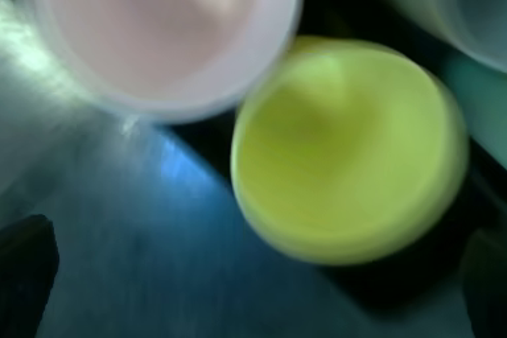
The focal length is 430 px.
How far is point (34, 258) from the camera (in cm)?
8.9
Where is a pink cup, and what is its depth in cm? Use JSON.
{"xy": [164, 54], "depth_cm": 15.0}
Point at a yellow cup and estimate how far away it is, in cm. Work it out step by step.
Location: (349, 147)
Edges: (268, 240), (422, 70)
Size in pixels = √((422 − 268)² + (240 − 70)²) = 229 px
Actual size ≈ 8.5 cm
Depth = focal length × actual size / size in pixels = 430 × 8.5 / 229 = 16.0 cm
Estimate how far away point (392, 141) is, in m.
0.167
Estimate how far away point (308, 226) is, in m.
0.166
